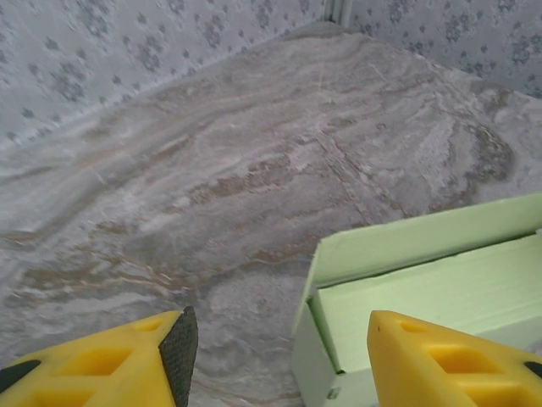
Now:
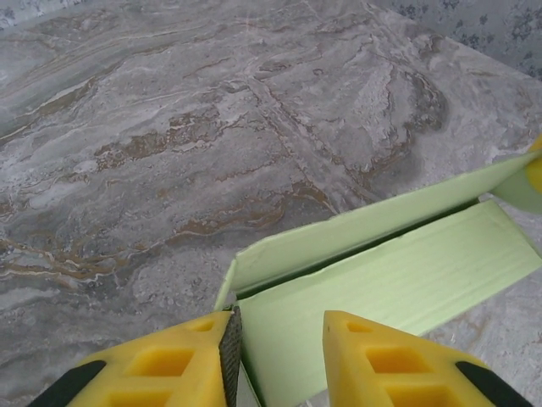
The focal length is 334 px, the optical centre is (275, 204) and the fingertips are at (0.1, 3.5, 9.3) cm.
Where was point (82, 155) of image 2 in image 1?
[179, 193]
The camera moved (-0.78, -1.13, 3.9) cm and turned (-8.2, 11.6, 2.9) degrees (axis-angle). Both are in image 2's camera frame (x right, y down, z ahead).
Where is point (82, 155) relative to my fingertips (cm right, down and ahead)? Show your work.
In image 1: (179, 193)
Lens distortion: small, but the parallax is too slight for a reliable depth
Depth ≈ 27.1 cm
Right of the camera = (x − centre x) × depth / focal length = (82 − 275) × 27.1 / 334 = -15.7 cm
Down from the camera = (y − centre y) × depth / focal length = (155 − 204) × 27.1 / 334 = -4.0 cm
From the fingertips = (right, down, depth) − fingertips = (-15.7, -4.0, 27.1) − (0.1, 3.5, 9.3) = (-15.8, -7.5, 17.8) cm
If I closed now, would that point be between the fingertips? no
